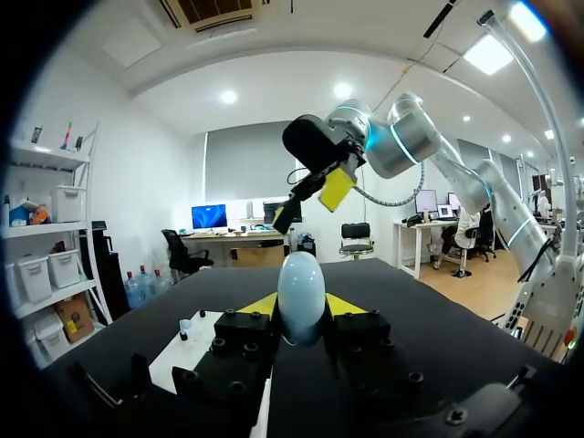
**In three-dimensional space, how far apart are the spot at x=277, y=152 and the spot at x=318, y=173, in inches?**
About 111.1 inches

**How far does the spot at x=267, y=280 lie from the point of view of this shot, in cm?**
About 53.0 centimeters

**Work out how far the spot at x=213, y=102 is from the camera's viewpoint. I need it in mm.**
About 1998 millimeters

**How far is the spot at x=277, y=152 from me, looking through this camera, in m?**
About 2.874 meters

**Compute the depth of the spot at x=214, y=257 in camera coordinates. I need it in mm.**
About 2742 millimeters

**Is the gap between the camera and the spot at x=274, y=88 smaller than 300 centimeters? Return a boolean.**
True

